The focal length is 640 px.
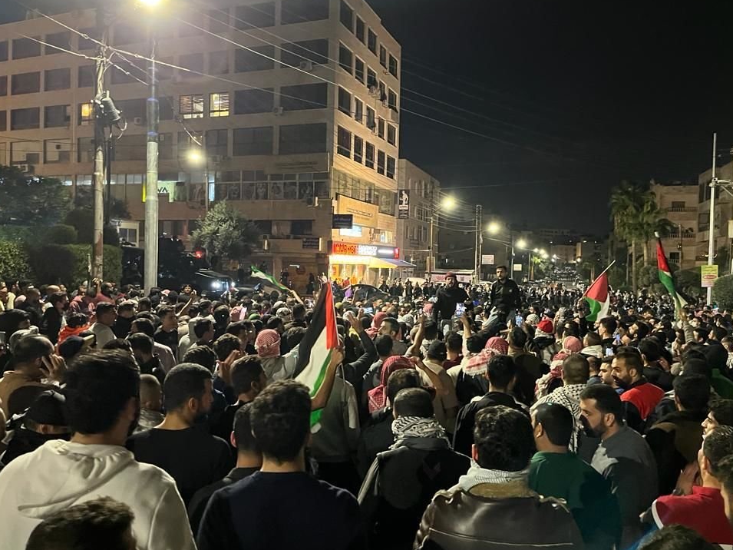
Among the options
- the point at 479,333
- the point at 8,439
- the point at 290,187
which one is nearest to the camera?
the point at 8,439

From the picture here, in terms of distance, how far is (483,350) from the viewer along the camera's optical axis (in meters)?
7.48

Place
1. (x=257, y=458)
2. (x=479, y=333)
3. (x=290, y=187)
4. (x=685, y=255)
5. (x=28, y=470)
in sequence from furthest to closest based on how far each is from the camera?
1. (x=685, y=255)
2. (x=290, y=187)
3. (x=479, y=333)
4. (x=257, y=458)
5. (x=28, y=470)

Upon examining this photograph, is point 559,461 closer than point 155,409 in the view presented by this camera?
Yes

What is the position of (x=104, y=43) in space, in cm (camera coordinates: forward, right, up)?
(1972, -809, 714)

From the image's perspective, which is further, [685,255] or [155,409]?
[685,255]

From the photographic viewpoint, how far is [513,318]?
1314cm

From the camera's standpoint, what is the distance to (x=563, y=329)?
36.3 feet

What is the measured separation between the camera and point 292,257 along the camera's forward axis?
52410 millimetres

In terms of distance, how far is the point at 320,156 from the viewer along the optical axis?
51438 mm

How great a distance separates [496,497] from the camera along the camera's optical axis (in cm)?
270

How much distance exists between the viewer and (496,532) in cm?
264

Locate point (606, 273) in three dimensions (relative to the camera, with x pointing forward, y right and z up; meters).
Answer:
(13.15, 4.98, 0.04)

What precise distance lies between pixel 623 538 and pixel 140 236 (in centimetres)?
5576

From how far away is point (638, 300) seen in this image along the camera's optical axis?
104ft

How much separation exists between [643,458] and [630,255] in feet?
235

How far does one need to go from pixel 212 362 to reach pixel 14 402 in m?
1.54

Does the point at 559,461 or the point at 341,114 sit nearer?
the point at 559,461

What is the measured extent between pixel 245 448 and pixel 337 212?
160 ft

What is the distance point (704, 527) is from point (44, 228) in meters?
28.8

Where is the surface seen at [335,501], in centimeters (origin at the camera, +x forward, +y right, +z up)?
(276, -13, -98)

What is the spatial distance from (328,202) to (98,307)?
42578 mm

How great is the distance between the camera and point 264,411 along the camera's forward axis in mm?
2944
